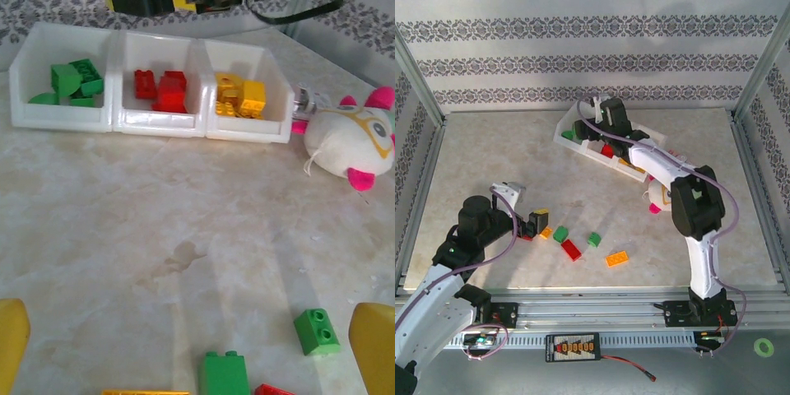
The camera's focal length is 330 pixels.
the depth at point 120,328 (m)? ~0.277 m
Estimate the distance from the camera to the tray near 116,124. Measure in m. ~0.408 m
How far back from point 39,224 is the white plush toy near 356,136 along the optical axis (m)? ~0.079 m
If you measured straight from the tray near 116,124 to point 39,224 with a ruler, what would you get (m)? ~0.156 m
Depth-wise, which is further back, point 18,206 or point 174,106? point 174,106
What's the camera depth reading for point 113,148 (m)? ~0.428 m
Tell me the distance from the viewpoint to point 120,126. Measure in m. ~0.409 m
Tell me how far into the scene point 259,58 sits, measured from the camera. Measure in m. ~0.537 m
